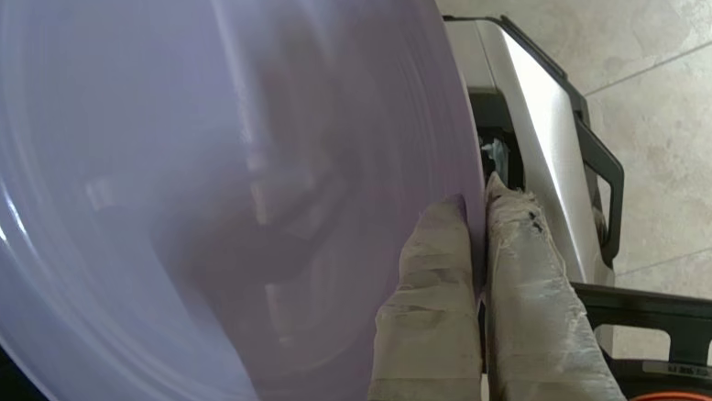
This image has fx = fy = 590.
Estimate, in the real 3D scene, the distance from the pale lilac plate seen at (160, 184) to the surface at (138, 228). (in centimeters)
About 1.8 cm
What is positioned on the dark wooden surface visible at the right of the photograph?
The surface is pale and tiled, not dark wood; a silver and black object is on it.
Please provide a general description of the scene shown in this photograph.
A glossy, pale purple, rounded object resembling a plate fills much of the left side of the view, with two worn, light-coloured gripper fingers at its edge. Behind it are a silver and black object and part of a black item with an orange-red edge. The surface beneath them is pale and tiled, with visible seams.
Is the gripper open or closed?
Nearly closed, gripping the rim.
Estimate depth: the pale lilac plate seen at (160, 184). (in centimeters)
About 20.7 cm
